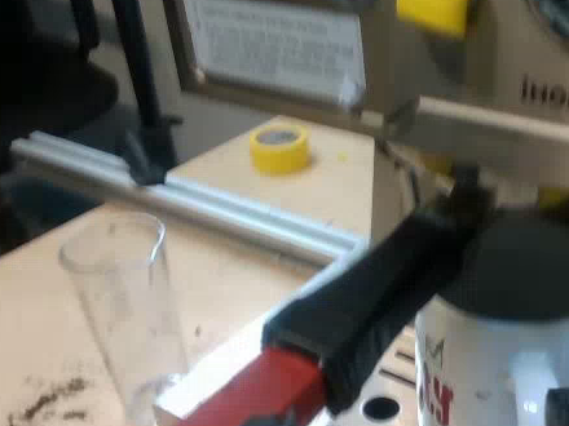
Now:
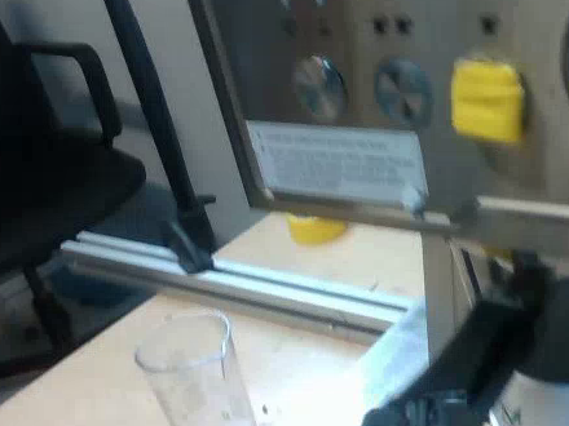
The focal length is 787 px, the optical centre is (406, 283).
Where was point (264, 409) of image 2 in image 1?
[196, 332]
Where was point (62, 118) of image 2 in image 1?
[40, 23]
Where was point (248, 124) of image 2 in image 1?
out of view
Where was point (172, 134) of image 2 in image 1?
[142, 46]
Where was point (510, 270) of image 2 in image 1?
[449, 190]
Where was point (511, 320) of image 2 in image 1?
[440, 239]
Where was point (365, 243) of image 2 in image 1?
[325, 177]
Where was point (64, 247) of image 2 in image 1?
[14, 144]
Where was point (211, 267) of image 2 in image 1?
[162, 182]
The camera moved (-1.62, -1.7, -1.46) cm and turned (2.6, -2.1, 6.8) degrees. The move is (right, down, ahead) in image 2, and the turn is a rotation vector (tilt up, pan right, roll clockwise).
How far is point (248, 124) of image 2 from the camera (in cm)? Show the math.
Same point in image 1: out of view, so can't triangulate
Depth by eye ≈ 27.5 cm
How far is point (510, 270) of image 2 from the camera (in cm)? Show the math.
Same point in image 1: (449, 190)
Lens distortion: small
Without the rotation = (449, 190) rotated by (-2.6, 2.1, -6.8) degrees = (468, 220)
Disparity in y = 220 - 270 = -50 px
Pixels from centre = 220 - 283 = -63 px
Depth = (focal length × move down - pixels from centre × move ahead) / disparity = (787 × (-1.7) - (-63) × (-1.46)) / (-50) = (-1337.9 - 91.98) / (-50) = -1429.88 / (-50) = 28.6 cm
